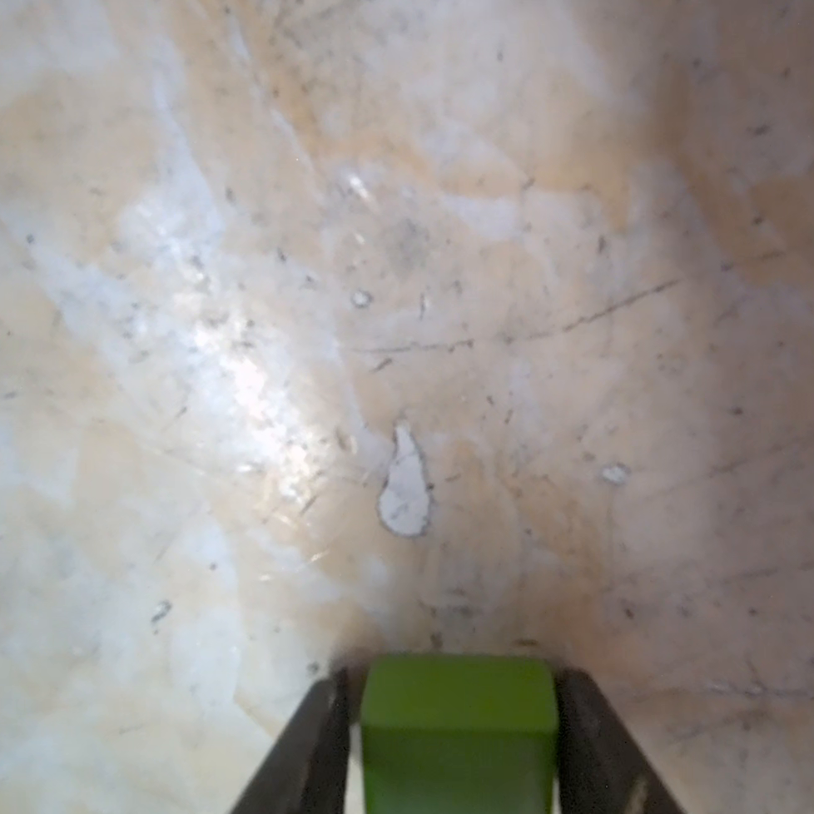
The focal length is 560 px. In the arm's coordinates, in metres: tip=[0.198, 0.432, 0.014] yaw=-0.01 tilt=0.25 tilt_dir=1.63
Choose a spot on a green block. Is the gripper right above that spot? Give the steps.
Green block: pixel (457, 768)
Where the gripper would land: (443, 727)
Gap right in the picture ≈ 0.002 m
Gap up in the picture ≈ 0.002 m
Picture right, in the arm's axes = (cos(yaw), sin(yaw)) = (cos(-0.01), sin(-0.01)) = (1.000, -0.010)
Picture up, in the arm's axes = (-sin(yaw), cos(yaw)) = (0.010, 1.000)
Move = gap right × picture right + gap up × picture up = 0.002 × (1.000, -0.010) + 0.002 × (0.010, 1.000) = (0.002, 0.002) m
Goal = tip + move = (0.198, 0.432) + (0.002, 0.002) = (0.200, 0.434) m
Length of the move = √(0.002² + 0.002²) = 0.003 m
Lined up (within 0.02 m)? 0.003 < 0.02, so yes
